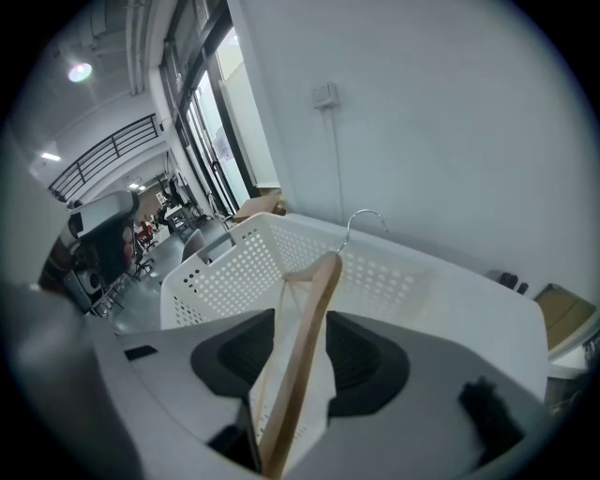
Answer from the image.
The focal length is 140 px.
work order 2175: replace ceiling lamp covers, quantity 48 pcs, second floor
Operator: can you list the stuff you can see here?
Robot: there's a wooden hanger with a metal hook, a white basket with holes, a gripper, a pale wall with a small box on it, tall windows, a black railing and ceiling lights.
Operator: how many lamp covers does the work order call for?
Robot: 48 pcs
Operator: farther from camera: the perforated basket at column 225, row 273 than the surface at column 359, row 260? Yes or no?
Robot: yes
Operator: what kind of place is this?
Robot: an indoor workspace with white walls
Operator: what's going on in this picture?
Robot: a gripper with black fingers is holding a wooden hanger over a white plastic basket, in a room with pale walls.
